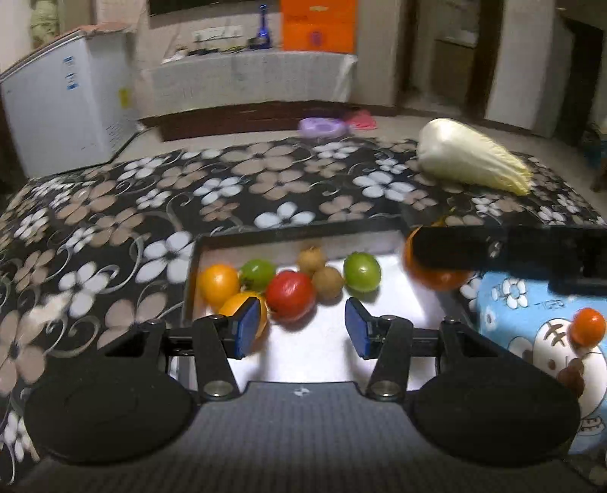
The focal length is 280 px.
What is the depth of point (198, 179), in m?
0.362
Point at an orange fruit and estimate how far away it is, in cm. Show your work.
Location: (218, 283)
Edges: (202, 297), (236, 270)
Span in pixels = √((236 - 202)² + (297 - 270)²) = 43 px
True span ≈ 3.2 cm
Depth = focal length × true span / span in pixels = 280 × 3.2 / 43 = 20.8 cm
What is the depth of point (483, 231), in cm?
9.1
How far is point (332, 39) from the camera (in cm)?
130.8
